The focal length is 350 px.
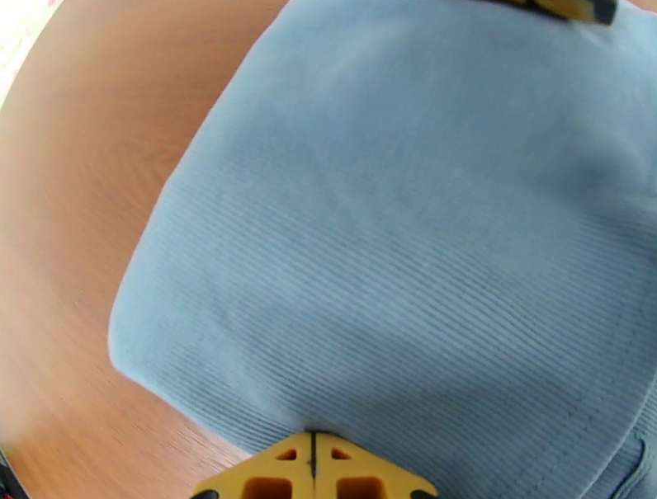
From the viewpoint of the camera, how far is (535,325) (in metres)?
0.078

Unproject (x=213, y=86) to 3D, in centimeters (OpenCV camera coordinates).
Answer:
(-4.6, -6.7, 12.4)

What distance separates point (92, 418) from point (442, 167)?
0.178m

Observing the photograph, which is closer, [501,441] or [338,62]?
[501,441]

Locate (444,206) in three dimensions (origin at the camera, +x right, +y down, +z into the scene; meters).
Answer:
(0.032, -0.012, 0.091)

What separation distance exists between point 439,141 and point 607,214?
0.058 m

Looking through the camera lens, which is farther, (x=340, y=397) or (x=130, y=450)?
(x=130, y=450)

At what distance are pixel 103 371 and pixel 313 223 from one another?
11.3cm

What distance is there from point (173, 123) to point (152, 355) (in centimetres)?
9.2

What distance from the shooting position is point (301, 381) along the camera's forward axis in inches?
3.50

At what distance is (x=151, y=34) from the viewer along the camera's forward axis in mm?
150

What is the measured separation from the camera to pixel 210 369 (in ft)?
0.315

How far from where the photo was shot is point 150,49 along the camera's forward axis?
0.478 feet

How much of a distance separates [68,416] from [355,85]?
0.203 m

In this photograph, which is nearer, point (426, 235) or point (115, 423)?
point (426, 235)

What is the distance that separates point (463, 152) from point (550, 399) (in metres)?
0.074

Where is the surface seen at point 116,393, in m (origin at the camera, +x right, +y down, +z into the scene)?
(-0.089, 0.059, 0.116)

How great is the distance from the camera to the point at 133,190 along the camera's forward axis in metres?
0.127

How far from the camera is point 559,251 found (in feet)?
0.264

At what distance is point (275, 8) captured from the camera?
0.124 m

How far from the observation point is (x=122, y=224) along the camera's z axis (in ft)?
0.414
